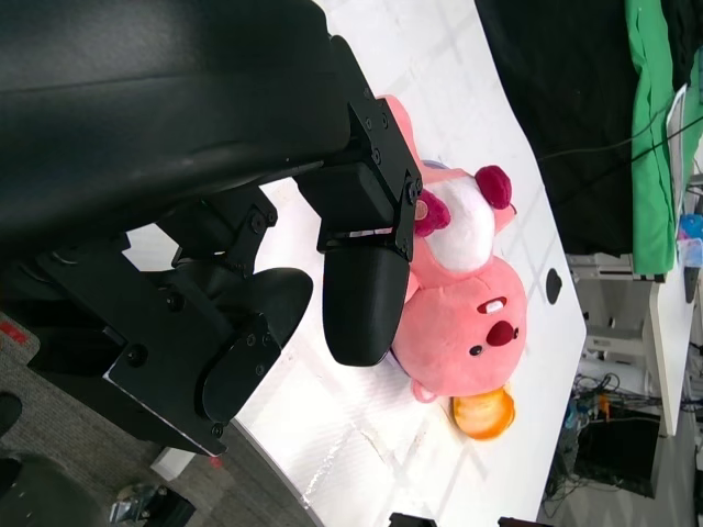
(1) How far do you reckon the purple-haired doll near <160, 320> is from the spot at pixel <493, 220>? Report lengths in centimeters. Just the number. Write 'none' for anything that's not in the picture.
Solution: none
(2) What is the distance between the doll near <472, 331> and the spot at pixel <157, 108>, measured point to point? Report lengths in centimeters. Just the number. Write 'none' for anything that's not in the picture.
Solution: 28.4
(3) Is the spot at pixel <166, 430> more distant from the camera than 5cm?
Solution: yep
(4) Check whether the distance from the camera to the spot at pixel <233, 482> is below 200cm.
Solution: yep
